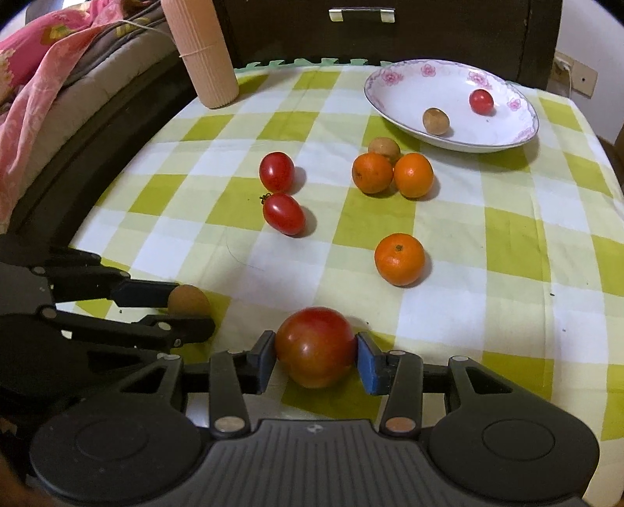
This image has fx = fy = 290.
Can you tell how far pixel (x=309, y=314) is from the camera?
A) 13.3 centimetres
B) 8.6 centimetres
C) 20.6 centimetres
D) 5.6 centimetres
A
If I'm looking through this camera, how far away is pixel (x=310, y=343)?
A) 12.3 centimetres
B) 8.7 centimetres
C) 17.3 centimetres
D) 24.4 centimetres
A
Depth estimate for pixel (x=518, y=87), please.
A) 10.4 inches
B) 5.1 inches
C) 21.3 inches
A
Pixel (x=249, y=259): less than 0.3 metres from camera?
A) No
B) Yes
B
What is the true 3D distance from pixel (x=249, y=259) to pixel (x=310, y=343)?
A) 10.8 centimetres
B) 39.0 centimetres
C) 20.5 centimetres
A
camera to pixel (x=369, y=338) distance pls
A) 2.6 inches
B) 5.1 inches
B
